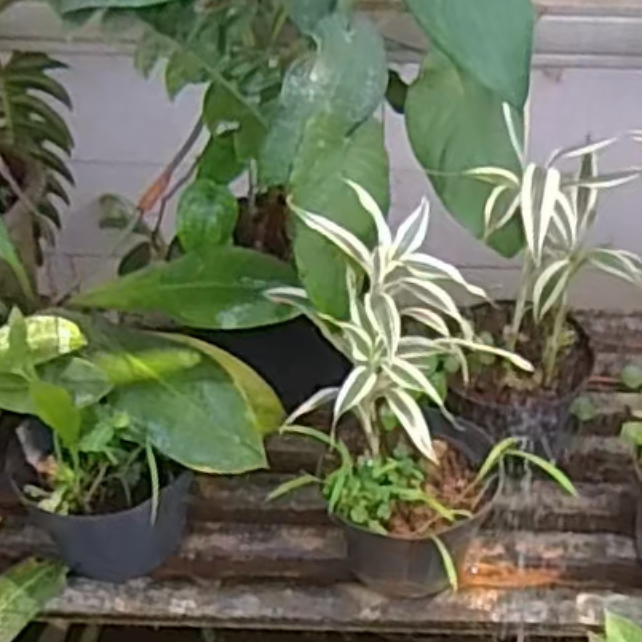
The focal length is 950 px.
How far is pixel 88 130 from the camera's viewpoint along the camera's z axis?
5.769 ft

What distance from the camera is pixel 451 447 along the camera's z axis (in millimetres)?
955

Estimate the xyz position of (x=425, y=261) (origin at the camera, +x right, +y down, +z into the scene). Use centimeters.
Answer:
(8.8, -4.7, 78.7)

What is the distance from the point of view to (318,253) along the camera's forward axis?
79.8 cm

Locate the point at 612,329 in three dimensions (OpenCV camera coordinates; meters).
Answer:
(0.396, 0.014, 1.258)

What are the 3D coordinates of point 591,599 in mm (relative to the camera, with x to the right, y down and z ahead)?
(273, 282, 910)

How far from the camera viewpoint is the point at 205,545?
1.016 m

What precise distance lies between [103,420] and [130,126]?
1.008 m

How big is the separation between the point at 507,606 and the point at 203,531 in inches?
13.31

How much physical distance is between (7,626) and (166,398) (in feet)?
0.887

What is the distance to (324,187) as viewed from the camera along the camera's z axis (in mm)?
798

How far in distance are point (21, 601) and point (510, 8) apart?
0.699 meters

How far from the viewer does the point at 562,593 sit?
916 millimetres

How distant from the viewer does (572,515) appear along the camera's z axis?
99.3cm

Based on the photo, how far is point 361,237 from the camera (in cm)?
80.8

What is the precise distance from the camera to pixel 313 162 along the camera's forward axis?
784 millimetres
